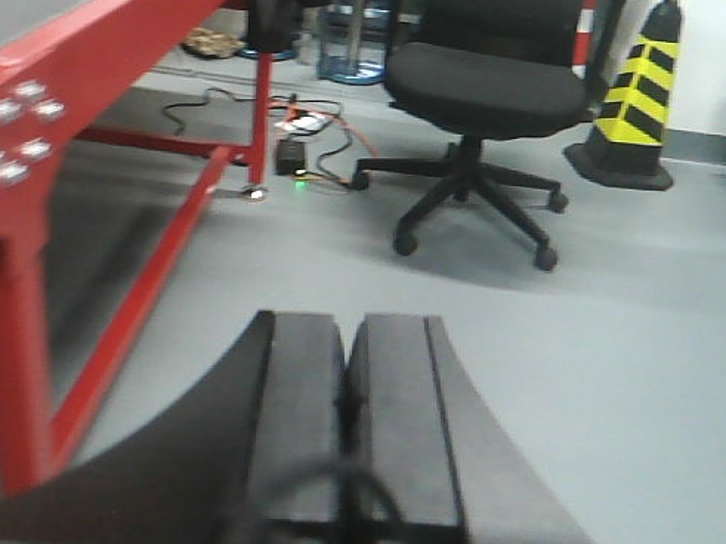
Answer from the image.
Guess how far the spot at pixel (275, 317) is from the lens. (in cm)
I'd say 11.3 centimeters.
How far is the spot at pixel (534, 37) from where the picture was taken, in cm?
It's roughly 211.5 centimeters from the lens.
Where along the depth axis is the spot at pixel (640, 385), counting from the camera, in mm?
That's 1628 millimeters.
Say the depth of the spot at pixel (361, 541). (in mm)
The spot at pixel (361, 541) sits about 66 millimeters away.
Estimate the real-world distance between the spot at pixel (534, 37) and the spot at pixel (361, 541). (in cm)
Close to 222.6 centimeters.
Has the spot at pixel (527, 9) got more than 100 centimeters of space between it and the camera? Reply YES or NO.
YES.
